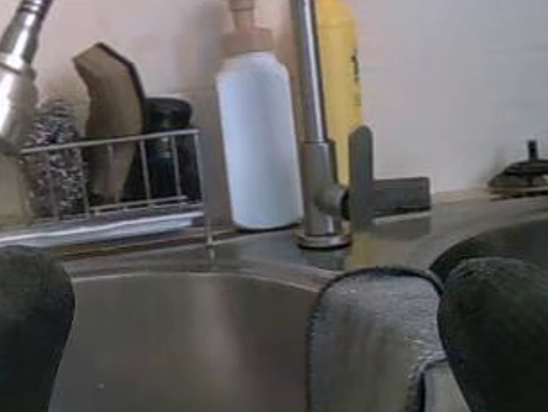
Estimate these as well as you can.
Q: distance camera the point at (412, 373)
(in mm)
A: 294
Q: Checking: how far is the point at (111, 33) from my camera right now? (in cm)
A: 56
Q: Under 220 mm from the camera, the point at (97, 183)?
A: No
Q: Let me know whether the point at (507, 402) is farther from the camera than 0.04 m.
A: Yes
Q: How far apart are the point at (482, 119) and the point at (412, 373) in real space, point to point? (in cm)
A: 39
